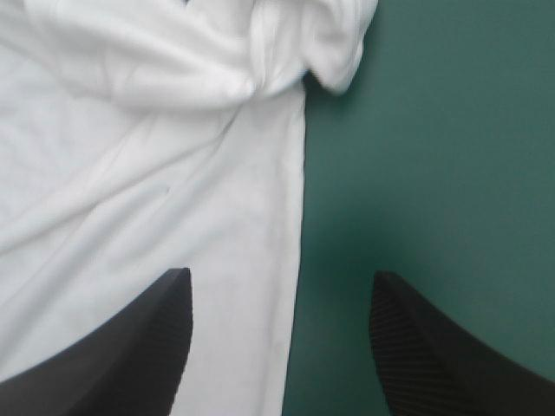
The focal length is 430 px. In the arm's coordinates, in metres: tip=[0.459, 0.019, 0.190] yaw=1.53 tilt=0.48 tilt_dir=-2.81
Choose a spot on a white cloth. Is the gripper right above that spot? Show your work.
White cloth: pixel (153, 113)
Spot straight below the gripper: (315, 265)
Gap right in the image ≈ -0.097 m
Gap up in the image ≈ 0.085 m
Image right, in the arm's axes = (cos(yaw), sin(yaw)) = (cos(1.53), sin(1.53)) = (0.041, 0.999)
Image up, in the arm's axes = (-sin(yaw), cos(yaw)) = (-0.999, 0.041)
Move = gap right · image right + gap up · image up = -0.097 · (0.041, 0.999) + 0.085 · (-0.999, 0.041) = (-0.089, -0.093) m
Goal = tip + move = (0.459, 0.019) + (-0.089, -0.093) = (0.370, -0.074) m
Distance to move = √((-0.089)² + (-0.093)²) = 0.129 m
Lined up (within 0.02 m)? 0.129 ≥ 0.02, so no
